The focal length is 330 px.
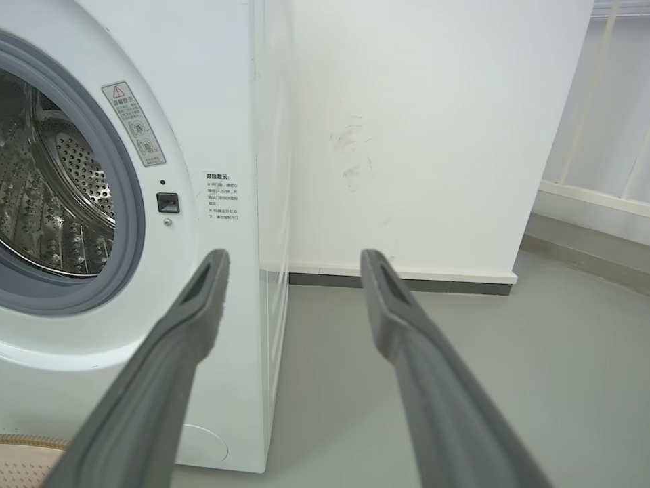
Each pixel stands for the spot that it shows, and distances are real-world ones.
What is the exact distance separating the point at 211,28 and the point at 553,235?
4.876 ft

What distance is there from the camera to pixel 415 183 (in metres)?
0.95

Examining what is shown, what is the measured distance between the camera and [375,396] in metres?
0.73

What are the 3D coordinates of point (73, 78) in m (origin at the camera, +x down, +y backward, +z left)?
(-0.159, -0.287, 0.239)

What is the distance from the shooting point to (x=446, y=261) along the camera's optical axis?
1046 mm

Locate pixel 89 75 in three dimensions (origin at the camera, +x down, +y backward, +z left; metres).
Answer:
(-0.159, -0.285, 0.221)

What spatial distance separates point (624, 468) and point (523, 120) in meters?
0.77

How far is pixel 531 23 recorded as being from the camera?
793 mm

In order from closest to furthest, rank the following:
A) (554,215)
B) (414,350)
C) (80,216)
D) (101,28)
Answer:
(414,350), (101,28), (80,216), (554,215)

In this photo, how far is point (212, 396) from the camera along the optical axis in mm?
449

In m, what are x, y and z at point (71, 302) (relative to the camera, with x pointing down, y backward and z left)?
(0.077, -0.398, 0.330)

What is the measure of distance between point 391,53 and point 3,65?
0.77 metres

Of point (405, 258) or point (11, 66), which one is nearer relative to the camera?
point (11, 66)

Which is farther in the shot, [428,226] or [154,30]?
[428,226]

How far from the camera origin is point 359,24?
78.2 centimetres

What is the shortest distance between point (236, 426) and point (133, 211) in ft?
1.13

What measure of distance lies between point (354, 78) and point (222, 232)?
26.05 inches

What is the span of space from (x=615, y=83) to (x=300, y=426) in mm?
1561

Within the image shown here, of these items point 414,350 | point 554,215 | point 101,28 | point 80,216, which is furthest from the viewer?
point 554,215

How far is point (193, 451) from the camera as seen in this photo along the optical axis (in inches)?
20.12

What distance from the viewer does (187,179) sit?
1.080 feet

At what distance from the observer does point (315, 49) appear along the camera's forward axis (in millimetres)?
802

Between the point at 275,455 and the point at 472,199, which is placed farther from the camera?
the point at 472,199
